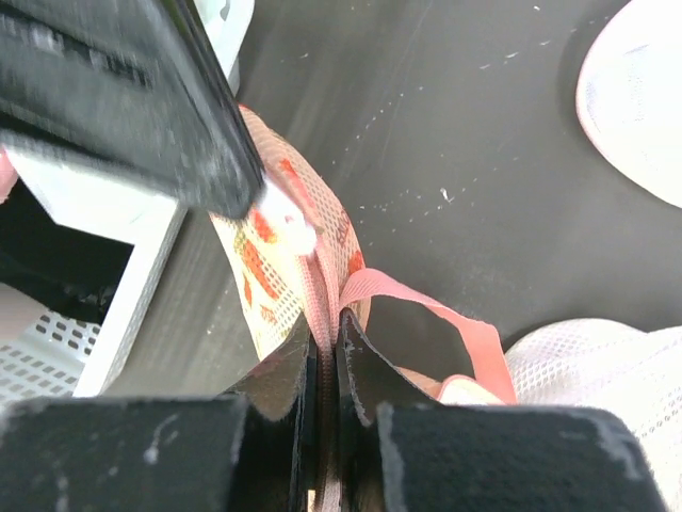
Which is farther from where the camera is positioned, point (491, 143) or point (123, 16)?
point (491, 143)

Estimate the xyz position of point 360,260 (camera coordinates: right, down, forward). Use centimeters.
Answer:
(0.8, 0.0, 16.6)

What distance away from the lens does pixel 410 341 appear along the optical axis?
0.330 m

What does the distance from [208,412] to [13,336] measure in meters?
0.316

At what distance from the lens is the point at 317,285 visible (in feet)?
0.398

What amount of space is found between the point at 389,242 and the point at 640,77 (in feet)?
0.710

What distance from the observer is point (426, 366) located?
1.079 feet

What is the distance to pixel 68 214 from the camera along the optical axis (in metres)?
0.242

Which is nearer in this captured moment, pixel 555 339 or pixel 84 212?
pixel 84 212

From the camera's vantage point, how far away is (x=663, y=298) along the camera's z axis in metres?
0.315

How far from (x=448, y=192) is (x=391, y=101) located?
0.282ft

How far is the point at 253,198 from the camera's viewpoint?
101mm

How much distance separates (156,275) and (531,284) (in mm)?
289

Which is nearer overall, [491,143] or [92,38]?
[92,38]

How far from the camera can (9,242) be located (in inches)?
9.81

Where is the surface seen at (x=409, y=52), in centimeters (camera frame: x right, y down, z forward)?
(5.5, -16.7, 33.4)

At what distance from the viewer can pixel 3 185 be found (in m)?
0.227
